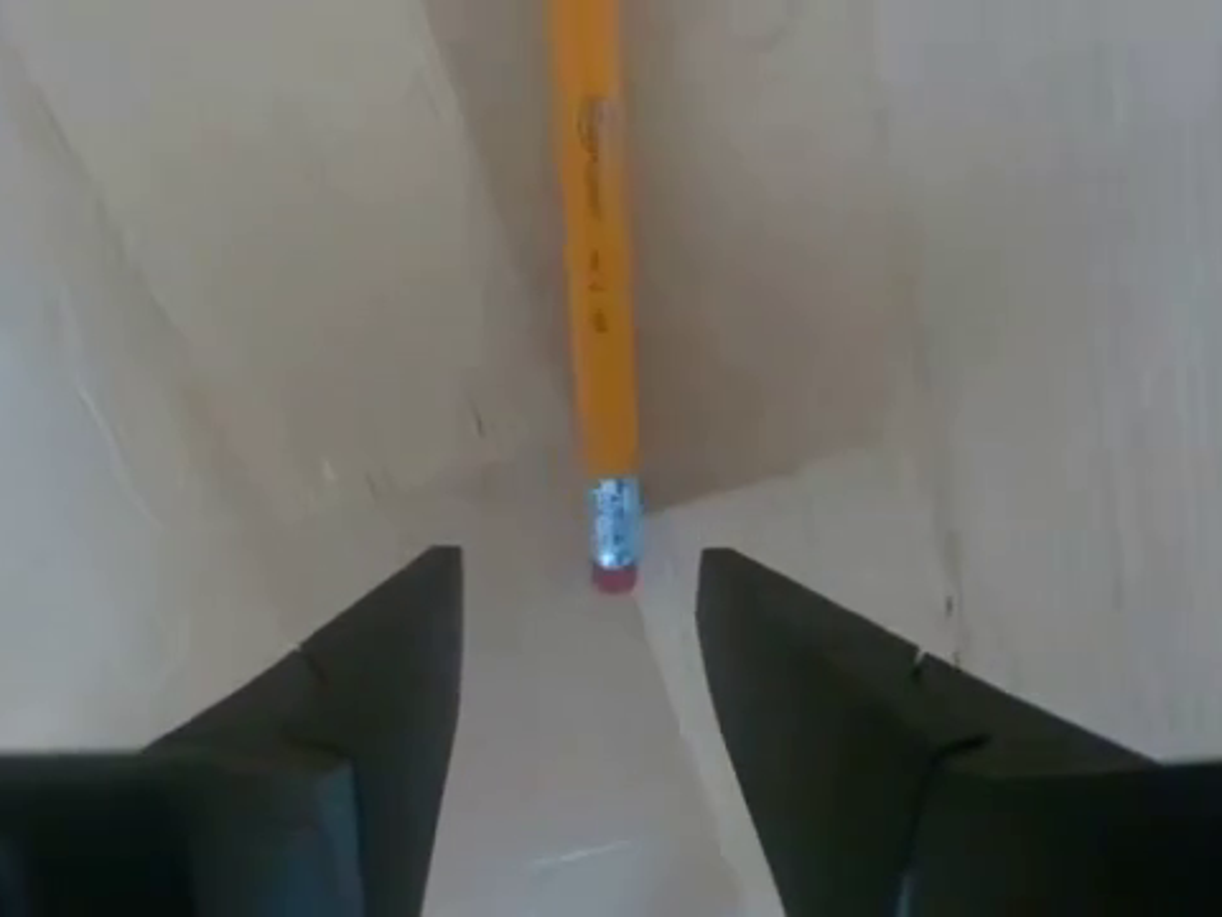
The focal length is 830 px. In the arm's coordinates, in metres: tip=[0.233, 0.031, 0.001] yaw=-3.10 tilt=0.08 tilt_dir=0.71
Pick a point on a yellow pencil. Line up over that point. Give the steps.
Yellow pencil: pixel (589, 255)
Going straight down, the gripper lands at: (599, 573)
Gap right in the image: about -0.003 m
Gap up in the image: about 0.044 m
Image right, in the arm's axes = (cos(yaw), sin(yaw)) = (cos(-3.10), sin(-3.10)) = (-0.999, -0.042)
Image up, in the arm's axes = (-sin(yaw), cos(yaw)) = (0.042, -0.999)
Move = gap right * image right + gap up * image up = -0.003 * (-0.999, -0.042) + 0.044 * (0.042, -0.999) = (0.005, -0.044) m
Target = tip + move = (0.233, 0.031) + (0.005, -0.044) = (0.238, -0.013) m
Length of the move = sqrt(0.005^2 + (-0.044)^2) = 0.044 m
Lined up already (within 0.02 m)? 0.044 >= 0.02, so no
